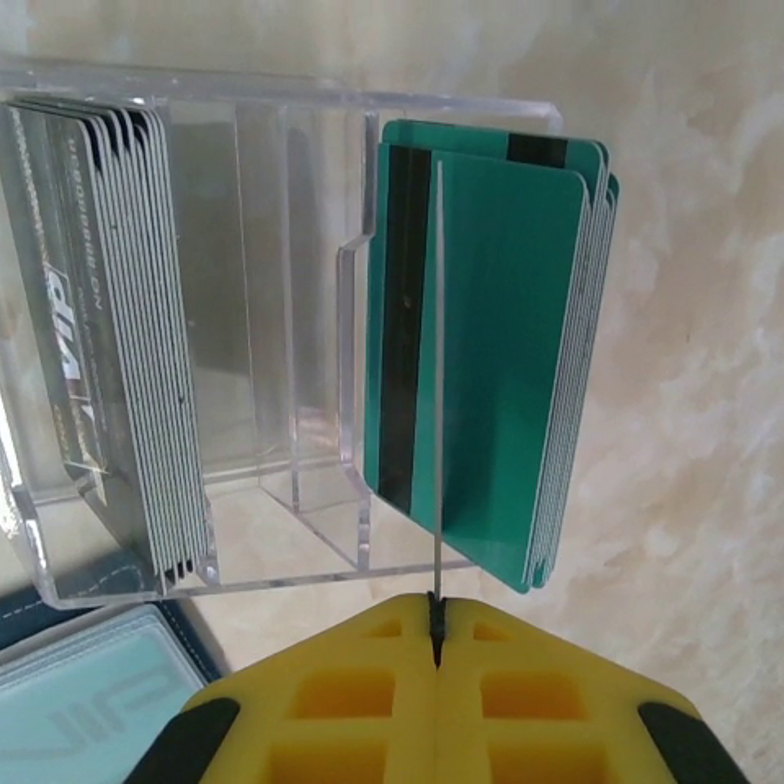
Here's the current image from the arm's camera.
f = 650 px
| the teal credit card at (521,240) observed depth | 11.2 centimetres |
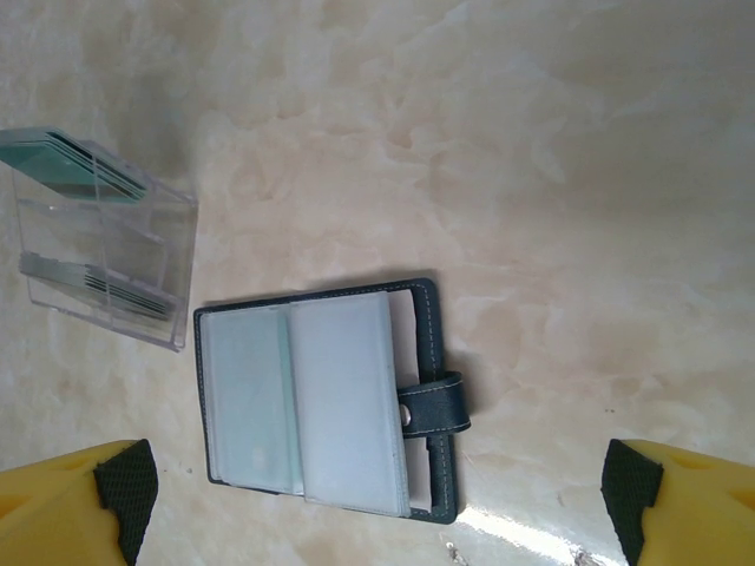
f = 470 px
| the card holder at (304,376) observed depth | 22.6 centimetres |
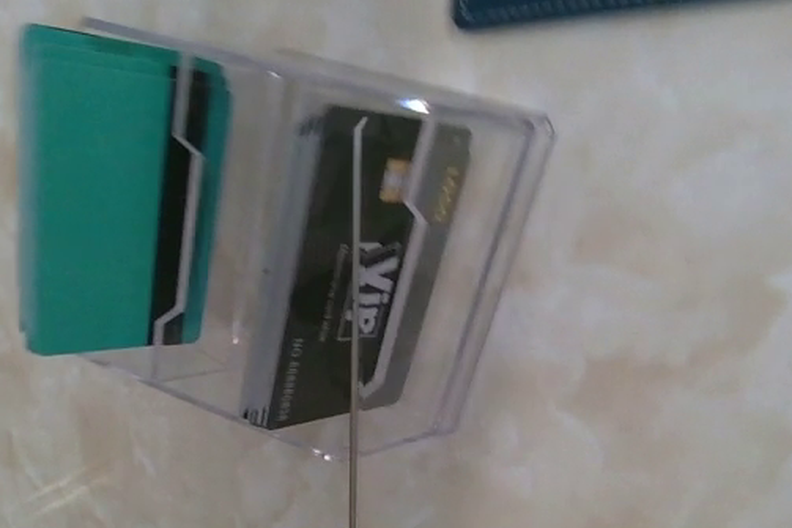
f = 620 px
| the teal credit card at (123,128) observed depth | 17.3 centimetres |
